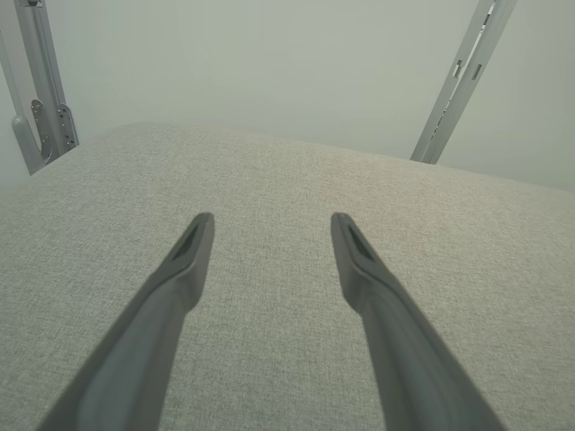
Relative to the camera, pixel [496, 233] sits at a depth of 33.3 centimeters.
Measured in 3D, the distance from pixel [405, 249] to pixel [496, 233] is 12.8 centimeters.
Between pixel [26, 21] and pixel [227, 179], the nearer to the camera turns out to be pixel [227, 179].
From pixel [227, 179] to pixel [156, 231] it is 10.7 centimeters.
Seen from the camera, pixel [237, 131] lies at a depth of 47.2 centimeters.
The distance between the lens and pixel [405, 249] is 28.4 centimeters.
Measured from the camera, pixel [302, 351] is 19.4 centimeters away.
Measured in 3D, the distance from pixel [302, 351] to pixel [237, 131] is 37.0 centimeters.
